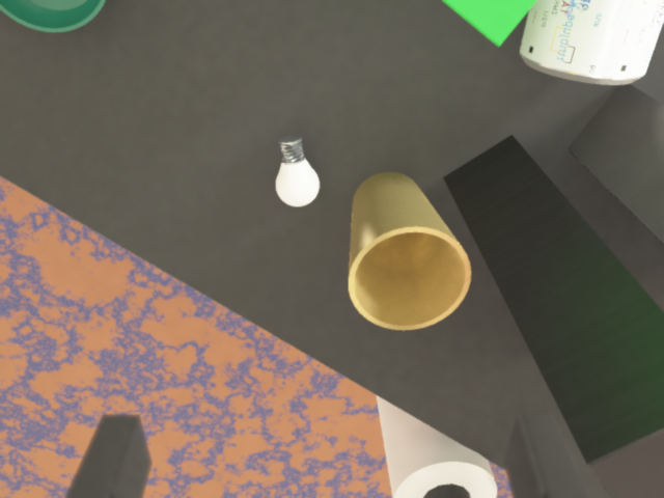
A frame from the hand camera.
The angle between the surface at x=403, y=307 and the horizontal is 84°.
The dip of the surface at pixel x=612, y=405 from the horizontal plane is 90°.
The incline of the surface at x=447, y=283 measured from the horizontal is 84°.
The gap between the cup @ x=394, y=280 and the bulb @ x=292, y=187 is 0.025 m.
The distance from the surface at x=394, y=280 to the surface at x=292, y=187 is 0.085 m.
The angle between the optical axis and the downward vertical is 31°.
